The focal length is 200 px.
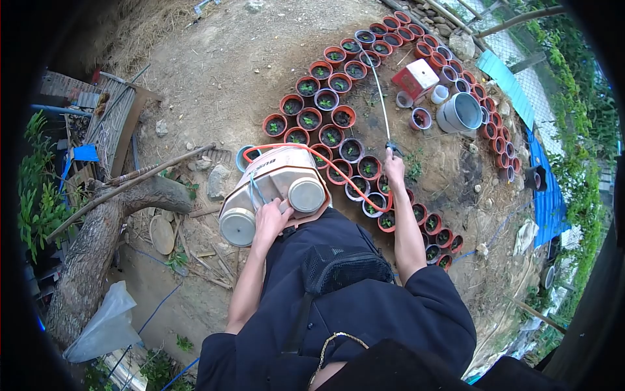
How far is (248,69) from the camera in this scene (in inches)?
51.54

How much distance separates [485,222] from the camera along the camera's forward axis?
5.067 ft

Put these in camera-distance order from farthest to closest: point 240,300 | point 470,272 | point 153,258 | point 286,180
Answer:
point 470,272 → point 153,258 → point 286,180 → point 240,300

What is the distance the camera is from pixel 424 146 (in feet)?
4.687

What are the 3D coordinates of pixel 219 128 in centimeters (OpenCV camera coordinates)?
(-83.4, -58.0, 138.1)

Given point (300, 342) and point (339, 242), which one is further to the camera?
point (339, 242)

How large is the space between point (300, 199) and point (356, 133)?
3.348ft

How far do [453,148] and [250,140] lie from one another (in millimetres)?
1681

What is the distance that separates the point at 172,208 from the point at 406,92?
198.6 centimetres

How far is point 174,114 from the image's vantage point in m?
1.343

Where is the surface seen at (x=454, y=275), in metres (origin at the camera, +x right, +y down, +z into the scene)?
(1.355, 0.775, 1.639)

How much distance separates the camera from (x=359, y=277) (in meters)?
0.356

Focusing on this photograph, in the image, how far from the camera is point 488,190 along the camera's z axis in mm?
1476

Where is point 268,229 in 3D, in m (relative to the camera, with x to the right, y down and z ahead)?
(-0.136, 0.073, 0.486)

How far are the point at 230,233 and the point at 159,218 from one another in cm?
138.7

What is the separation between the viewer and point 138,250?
1379 mm

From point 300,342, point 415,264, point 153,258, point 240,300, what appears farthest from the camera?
point 153,258

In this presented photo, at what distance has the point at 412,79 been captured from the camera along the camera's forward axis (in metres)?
1.209

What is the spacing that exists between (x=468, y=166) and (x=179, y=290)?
2.818m

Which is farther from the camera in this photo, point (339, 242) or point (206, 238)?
point (206, 238)

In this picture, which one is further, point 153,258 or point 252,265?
point 153,258

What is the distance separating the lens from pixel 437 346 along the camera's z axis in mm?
164

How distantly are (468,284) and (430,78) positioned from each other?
209.1 cm
